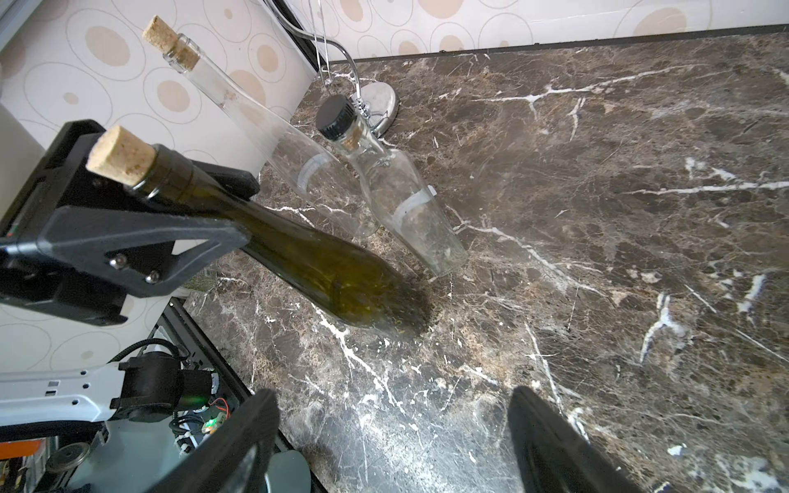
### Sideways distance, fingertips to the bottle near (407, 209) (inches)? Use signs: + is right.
0.4

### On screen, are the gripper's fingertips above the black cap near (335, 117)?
no

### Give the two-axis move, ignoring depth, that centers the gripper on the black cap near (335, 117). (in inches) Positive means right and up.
-1.6, 3.0

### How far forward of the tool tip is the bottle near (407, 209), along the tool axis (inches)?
7.0

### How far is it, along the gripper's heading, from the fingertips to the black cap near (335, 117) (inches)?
5.3

